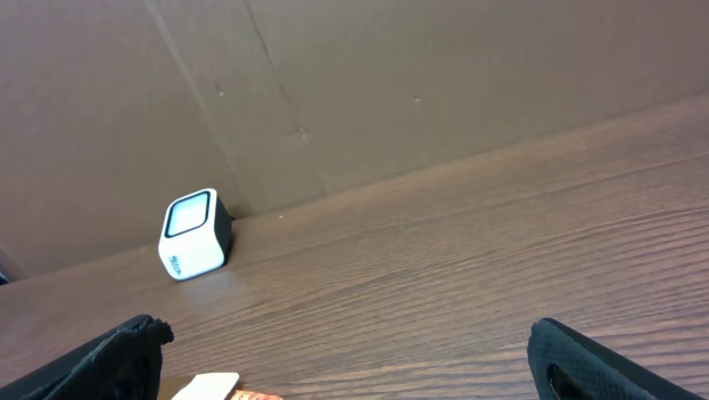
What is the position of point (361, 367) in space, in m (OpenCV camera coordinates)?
(0.006, 0.142, 0.312)

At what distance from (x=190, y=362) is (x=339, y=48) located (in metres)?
0.46

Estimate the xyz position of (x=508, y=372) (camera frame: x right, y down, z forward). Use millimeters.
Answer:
(111, 124, 265)

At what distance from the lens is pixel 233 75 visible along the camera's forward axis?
22.91 inches

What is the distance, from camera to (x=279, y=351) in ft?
1.18

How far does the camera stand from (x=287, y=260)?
0.51 metres

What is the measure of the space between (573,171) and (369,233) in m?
0.27

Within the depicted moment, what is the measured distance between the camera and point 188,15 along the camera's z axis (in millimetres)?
544

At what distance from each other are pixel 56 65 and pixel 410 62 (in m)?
0.57

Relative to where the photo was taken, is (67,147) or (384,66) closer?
(384,66)

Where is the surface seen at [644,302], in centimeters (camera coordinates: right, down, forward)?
(22.0, 7.8, 27.7)

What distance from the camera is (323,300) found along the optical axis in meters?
0.41

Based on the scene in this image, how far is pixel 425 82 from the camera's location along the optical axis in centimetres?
56.2

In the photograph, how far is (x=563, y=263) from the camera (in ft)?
1.11

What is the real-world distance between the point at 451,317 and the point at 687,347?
15.9 cm

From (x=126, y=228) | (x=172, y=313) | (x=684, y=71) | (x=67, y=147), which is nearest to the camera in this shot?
(x=172, y=313)

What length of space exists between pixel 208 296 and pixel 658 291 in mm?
483

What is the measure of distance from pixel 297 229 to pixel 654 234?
440 mm

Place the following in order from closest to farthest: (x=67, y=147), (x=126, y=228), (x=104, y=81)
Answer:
1. (x=104, y=81)
2. (x=67, y=147)
3. (x=126, y=228)

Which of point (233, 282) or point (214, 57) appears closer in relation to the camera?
point (233, 282)

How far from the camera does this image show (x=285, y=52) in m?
0.56

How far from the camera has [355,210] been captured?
0.57m

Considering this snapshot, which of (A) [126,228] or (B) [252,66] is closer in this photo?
(B) [252,66]
